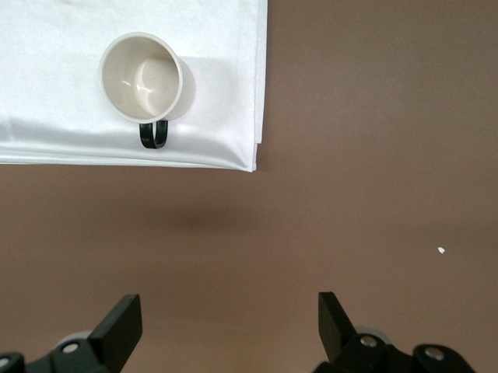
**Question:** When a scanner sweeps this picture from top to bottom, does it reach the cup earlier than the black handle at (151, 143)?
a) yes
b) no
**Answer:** a) yes

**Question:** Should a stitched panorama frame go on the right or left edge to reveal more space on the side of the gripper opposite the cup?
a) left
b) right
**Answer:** b) right

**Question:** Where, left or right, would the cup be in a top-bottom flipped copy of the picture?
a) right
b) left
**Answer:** b) left

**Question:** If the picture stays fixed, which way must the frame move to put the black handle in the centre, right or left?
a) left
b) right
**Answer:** a) left

